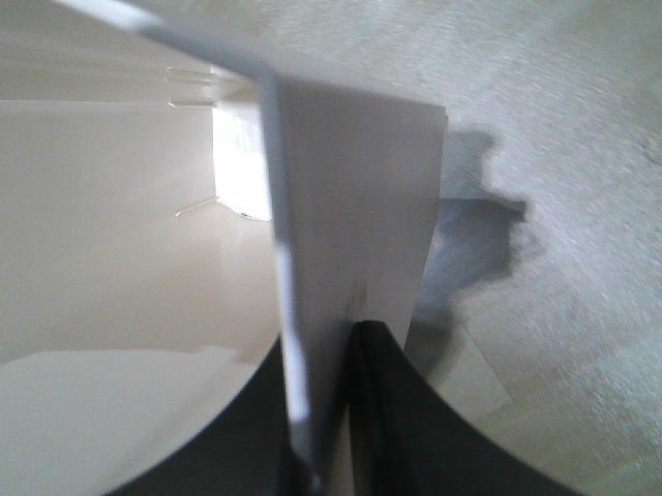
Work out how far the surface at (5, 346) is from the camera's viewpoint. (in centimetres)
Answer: around 36.0cm
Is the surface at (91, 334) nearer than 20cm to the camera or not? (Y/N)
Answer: N
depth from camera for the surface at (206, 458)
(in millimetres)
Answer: around 67mm
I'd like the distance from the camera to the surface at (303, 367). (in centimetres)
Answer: around 8.4cm
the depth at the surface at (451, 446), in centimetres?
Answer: around 7.0cm
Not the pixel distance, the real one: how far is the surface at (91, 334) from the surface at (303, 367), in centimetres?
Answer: around 34.3cm
